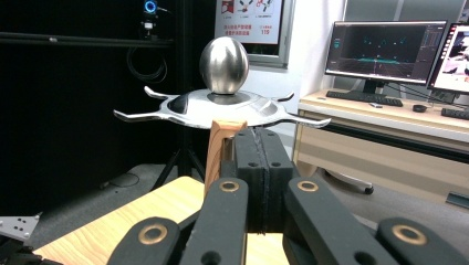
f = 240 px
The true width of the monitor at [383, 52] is 0.36 m.
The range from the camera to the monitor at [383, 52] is 1.46 m.
